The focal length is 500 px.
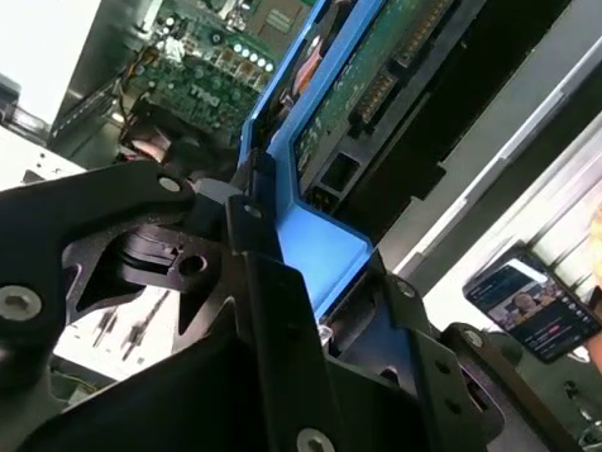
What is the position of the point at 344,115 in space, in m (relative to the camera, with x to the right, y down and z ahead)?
(0.011, -0.029, 0.133)

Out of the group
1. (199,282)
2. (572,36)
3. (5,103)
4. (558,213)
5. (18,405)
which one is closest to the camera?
(18,405)

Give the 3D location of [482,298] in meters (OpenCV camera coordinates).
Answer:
(0.194, 0.077, 0.546)

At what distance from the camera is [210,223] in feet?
0.374

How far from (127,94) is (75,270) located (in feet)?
1.197

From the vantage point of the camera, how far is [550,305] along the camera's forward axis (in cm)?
55.6

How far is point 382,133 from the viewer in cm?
12.7

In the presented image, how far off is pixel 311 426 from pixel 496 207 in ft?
0.882

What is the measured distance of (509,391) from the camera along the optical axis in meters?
0.112

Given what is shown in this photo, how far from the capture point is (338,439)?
0.225 ft

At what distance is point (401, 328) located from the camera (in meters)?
0.112

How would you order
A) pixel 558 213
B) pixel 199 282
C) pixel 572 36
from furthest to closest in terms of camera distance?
pixel 558 213 → pixel 572 36 → pixel 199 282

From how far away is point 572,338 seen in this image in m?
0.578

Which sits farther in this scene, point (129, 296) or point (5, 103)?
point (5, 103)

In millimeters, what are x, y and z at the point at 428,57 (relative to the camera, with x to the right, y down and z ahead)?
(29, -39, 119)

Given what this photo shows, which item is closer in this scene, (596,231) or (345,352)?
(345,352)

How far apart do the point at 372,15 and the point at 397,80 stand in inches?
1.28

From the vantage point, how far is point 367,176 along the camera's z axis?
0.132m

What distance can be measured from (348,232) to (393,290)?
0.063ft

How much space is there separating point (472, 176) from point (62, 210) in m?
0.272

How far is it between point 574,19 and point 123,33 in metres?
0.297

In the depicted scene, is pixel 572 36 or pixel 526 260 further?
pixel 526 260

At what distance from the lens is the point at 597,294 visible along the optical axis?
56.5cm
